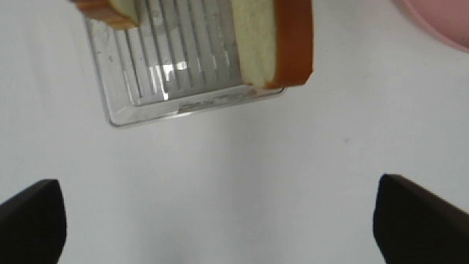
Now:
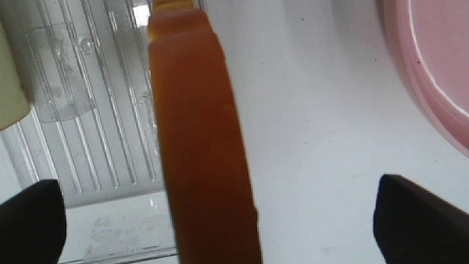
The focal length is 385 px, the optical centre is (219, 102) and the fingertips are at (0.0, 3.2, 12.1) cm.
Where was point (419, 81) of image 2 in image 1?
out of view
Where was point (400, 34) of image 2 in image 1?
out of view
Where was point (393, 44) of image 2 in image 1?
out of view
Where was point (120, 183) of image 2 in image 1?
[194, 83]
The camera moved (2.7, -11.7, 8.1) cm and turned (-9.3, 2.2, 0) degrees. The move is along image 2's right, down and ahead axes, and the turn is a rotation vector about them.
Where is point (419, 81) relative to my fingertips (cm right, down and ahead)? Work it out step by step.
In image 1: out of view, so can't triangulate
Depth ≈ 21.1 cm
Right of the camera ≈ 10.8 cm
Down from the camera ≈ -1.2 cm
From the fingertips = (right, down, depth) − fingertips = (10.8, -1.2, 21.1) − (0.0, 3.2, 12.1) = (10.8, -4.4, 9.0) cm
Is that point where the fingertips would close? no
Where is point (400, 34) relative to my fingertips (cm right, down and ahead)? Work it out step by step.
In image 1: out of view, so can't triangulate
Depth ≈ 19.8 cm
Right of the camera = (x − centre x) × depth ÷ focal length = (400 − 219) × 19.8 ÷ 385 = 9.3 cm
Down from the camera = (y − centre y) × depth ÷ focal length = (34 − 102) × 19.8 ÷ 385 = -3.5 cm
From the fingertips = (right, down, depth) − fingertips = (9.3, -3.5, 19.8) − (0.0, 3.2, 12.1) = (9.3, -6.7, 7.7) cm
Is that point where the fingertips would close? no
